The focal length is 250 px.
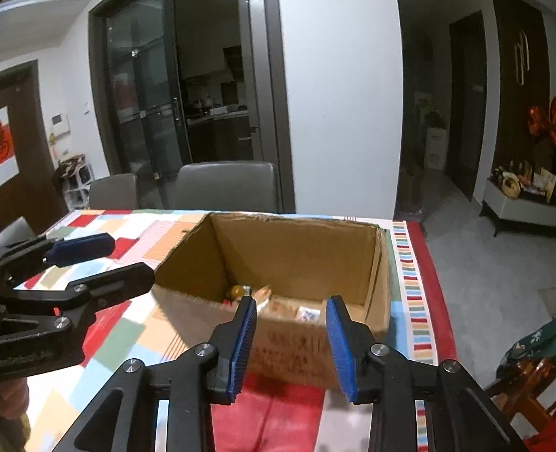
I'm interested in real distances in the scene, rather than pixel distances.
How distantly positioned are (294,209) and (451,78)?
2.844 meters

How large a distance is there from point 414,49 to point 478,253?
2872mm

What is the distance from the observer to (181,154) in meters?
1.601

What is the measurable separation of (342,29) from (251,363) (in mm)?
1325

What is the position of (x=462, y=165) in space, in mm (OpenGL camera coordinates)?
(2125, 727, -2244)

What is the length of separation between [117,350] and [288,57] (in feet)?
4.324

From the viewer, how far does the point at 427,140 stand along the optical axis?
2.714 metres

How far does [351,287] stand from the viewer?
330 millimetres

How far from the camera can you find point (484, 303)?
1019 millimetres

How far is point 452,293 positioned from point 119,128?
2637mm

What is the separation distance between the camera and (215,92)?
3426 millimetres

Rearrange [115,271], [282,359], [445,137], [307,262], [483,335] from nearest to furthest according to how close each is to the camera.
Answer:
[115,271] → [282,359] → [307,262] → [483,335] → [445,137]

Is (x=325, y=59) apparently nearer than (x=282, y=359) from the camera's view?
No

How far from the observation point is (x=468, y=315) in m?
0.991

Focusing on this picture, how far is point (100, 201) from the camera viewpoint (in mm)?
878

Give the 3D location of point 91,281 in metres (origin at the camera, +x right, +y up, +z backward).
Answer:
(-0.092, -0.026, -0.096)

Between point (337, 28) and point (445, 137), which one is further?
point (445, 137)

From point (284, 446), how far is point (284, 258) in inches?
9.56

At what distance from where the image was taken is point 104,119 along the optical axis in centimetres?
153.5

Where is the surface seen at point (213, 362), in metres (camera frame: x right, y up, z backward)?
(-0.023, -0.046, -0.074)

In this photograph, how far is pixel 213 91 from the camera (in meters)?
3.424

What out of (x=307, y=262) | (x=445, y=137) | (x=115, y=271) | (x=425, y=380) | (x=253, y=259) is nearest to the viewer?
(x=425, y=380)

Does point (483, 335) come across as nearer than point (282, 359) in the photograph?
No
